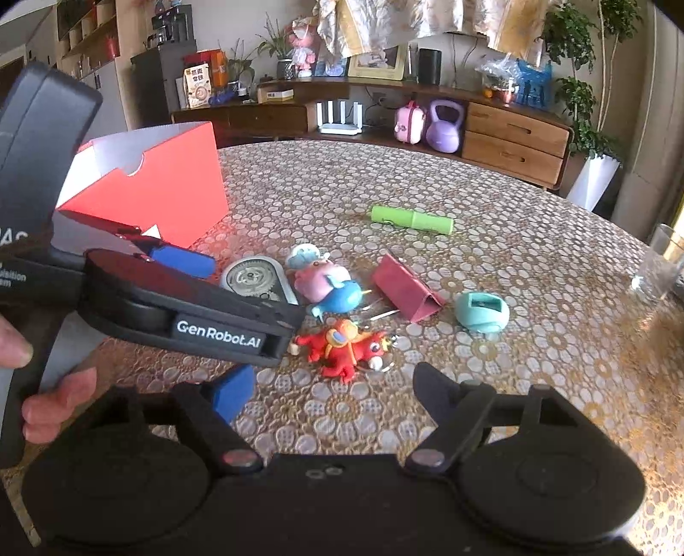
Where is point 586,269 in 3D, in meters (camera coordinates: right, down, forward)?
(0.265, -0.024, 0.260)

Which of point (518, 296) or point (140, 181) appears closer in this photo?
point (140, 181)

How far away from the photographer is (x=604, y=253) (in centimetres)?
28.3

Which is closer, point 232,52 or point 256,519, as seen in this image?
point 256,519

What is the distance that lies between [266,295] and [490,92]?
5.239 ft

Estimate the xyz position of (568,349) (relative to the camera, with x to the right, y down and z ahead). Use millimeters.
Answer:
(176, 44, 192)

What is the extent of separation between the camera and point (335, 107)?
160.8 centimetres

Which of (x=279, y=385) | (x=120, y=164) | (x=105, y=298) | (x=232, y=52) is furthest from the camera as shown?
(x=232, y=52)

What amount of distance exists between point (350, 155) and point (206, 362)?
15.30 inches

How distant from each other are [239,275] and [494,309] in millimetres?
187

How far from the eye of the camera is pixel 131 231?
0.574ft

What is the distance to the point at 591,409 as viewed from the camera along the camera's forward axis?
6.05 inches

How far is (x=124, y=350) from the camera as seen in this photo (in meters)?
0.198

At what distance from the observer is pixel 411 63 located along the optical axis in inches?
54.22

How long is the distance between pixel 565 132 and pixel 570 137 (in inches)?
1.21

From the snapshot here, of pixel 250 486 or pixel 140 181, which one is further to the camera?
pixel 140 181

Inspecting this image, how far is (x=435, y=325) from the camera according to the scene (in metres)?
0.214

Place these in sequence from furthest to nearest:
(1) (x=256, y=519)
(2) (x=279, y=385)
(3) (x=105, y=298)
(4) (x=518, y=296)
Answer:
(4) (x=518, y=296)
(2) (x=279, y=385)
(3) (x=105, y=298)
(1) (x=256, y=519)

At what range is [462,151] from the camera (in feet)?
4.388

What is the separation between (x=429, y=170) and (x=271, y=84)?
1611 mm

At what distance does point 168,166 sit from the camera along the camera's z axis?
23.3cm

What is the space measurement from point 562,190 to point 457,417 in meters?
1.669

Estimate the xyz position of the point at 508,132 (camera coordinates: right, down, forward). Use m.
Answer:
(0.787, -0.726, 1.163)
